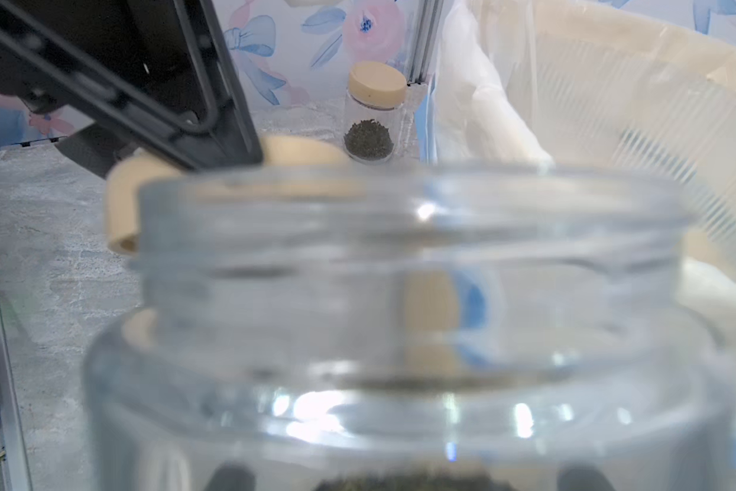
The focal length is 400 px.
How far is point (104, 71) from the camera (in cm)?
9.8
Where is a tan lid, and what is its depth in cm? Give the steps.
Pixel: (377, 84)
Edge pixels: (349, 77), (405, 92)
Apparent size = √((405 − 349)² + (92 − 77)²) = 58 px
True size ≈ 7.9 cm
Distance = focal length × true size / apparent size = 400 × 7.9 / 58 = 54.5 cm
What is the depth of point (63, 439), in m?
0.307
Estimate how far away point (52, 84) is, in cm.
9.3
